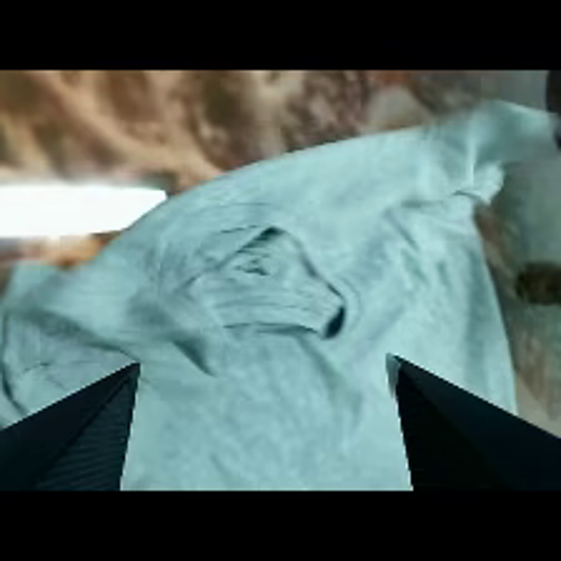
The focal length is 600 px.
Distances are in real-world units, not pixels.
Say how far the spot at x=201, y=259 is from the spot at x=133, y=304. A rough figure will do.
The distance is about 2 inches.

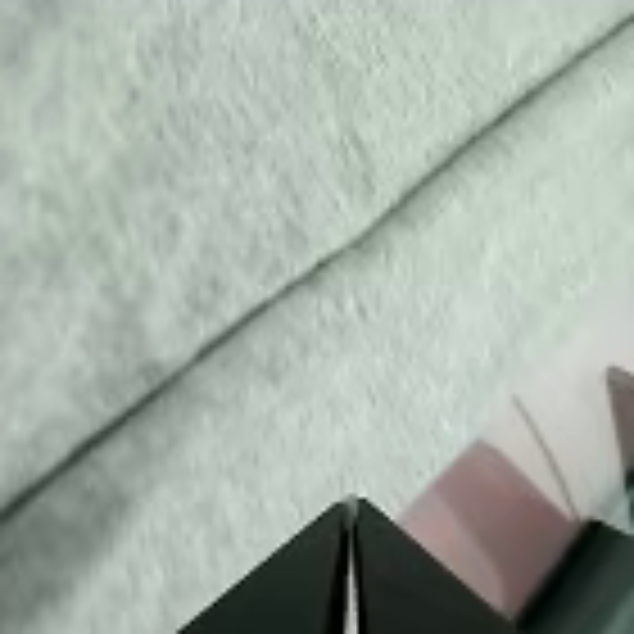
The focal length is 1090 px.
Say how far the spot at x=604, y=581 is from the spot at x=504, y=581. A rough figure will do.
The distance is about 3 inches.

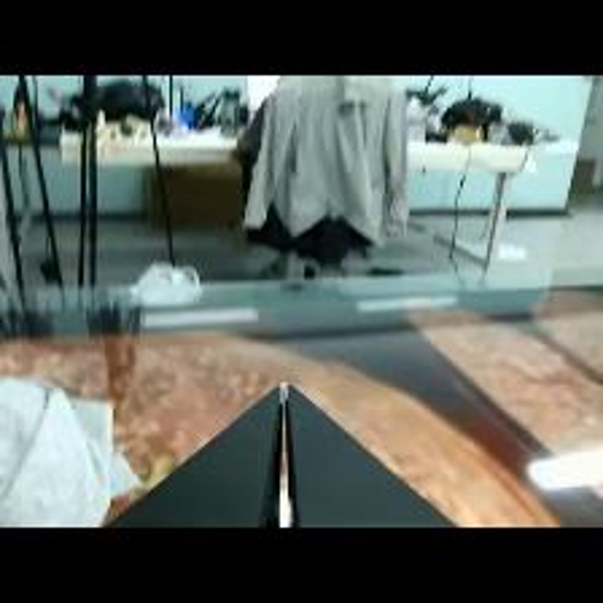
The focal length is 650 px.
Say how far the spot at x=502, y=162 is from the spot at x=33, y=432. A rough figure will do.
The distance is about 109 inches.

